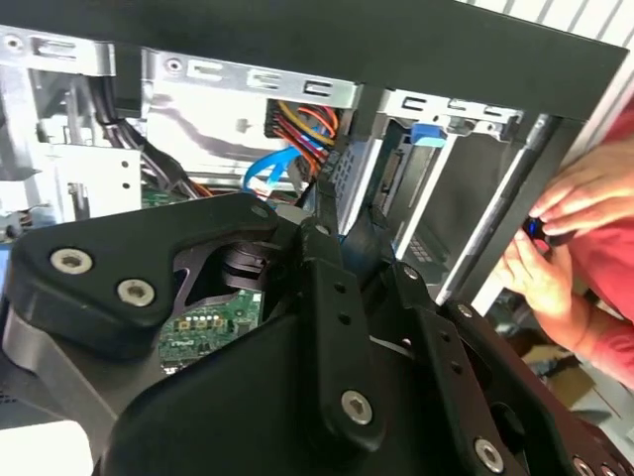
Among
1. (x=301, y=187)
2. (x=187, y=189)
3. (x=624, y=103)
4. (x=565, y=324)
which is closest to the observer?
(x=187, y=189)

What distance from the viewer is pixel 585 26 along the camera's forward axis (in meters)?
0.375

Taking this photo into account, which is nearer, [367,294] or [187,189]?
[367,294]

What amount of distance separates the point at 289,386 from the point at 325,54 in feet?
0.404

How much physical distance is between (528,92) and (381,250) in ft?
0.379

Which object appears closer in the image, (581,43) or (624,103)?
(581,43)

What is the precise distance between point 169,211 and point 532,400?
99 mm

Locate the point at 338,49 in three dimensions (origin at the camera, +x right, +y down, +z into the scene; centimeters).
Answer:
(0.9, -7.1, 14.9)

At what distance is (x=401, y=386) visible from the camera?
84mm

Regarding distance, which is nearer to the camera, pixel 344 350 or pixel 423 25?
pixel 344 350

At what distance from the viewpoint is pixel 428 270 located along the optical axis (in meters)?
0.293

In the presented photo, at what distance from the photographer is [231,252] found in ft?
0.371

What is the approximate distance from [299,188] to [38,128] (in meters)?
0.183

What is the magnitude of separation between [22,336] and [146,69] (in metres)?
0.105

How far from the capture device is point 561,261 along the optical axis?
53.8 cm

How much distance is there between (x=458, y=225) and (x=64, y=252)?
26.4 cm

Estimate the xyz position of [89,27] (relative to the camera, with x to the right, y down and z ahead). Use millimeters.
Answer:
(-71, -65, 122)

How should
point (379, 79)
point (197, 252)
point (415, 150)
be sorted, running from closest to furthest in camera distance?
point (197, 252) < point (379, 79) < point (415, 150)

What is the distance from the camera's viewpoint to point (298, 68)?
149 millimetres

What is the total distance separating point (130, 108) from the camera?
14.4 cm

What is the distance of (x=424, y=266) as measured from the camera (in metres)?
0.296

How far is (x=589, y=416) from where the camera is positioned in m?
1.731

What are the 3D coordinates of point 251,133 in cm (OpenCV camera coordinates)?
(-5.6, -8.9, 34.4)
